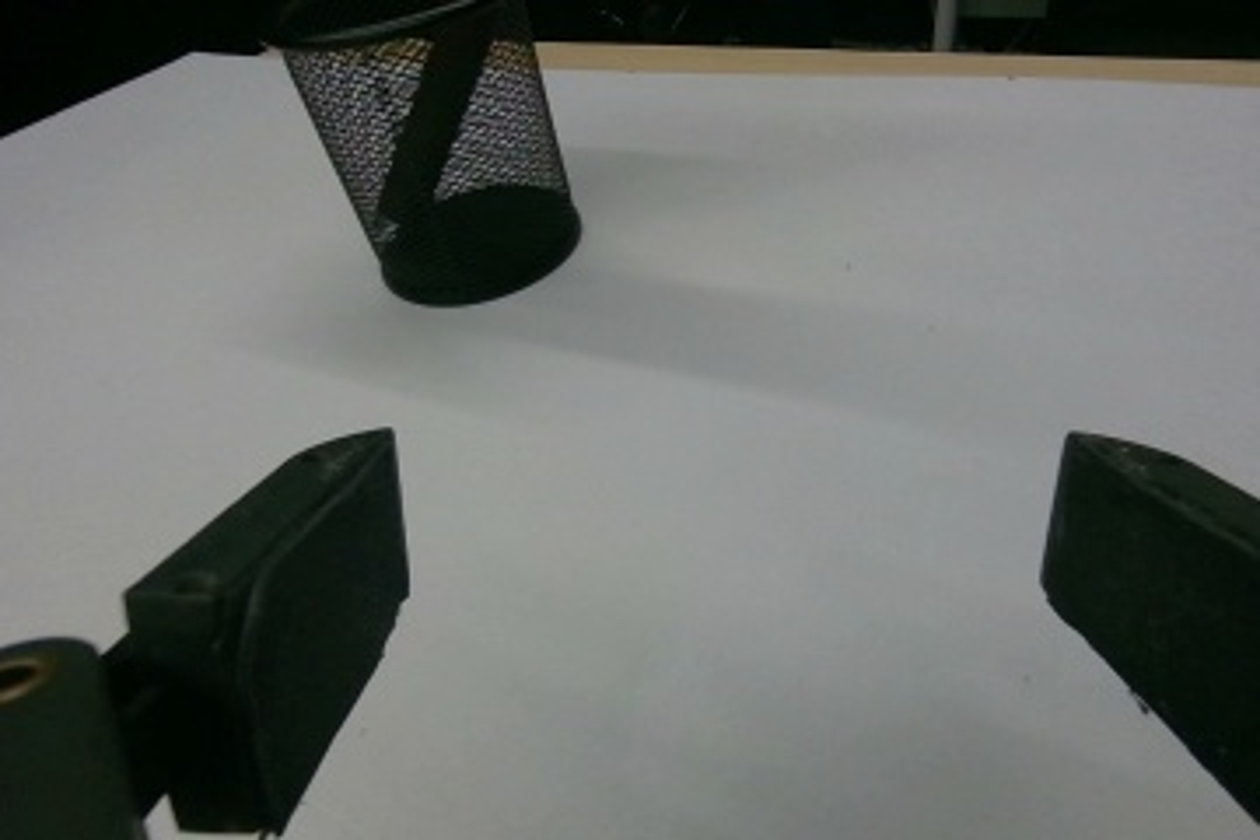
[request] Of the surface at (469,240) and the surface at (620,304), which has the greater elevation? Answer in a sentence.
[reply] The one that's higher is the surface at (469,240).
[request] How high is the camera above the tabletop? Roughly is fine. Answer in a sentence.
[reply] The lens's height over the tabletop is 16 cm.
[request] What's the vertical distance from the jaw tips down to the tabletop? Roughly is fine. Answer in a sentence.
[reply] The fingertips are 7 cm off the tabletop.
